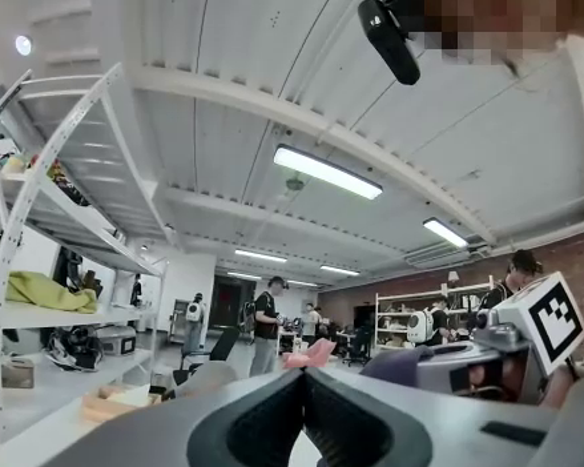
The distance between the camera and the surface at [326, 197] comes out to 3.04 m.
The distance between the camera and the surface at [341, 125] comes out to 1.86 m.
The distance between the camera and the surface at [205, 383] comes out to 1.04 m.
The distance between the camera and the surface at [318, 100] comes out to 1.69 m.
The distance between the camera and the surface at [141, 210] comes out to 1.51 m.
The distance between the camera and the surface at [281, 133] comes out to 2.06 m.
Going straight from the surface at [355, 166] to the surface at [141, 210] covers 2.28 m.
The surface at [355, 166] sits 2.37 m from the camera.
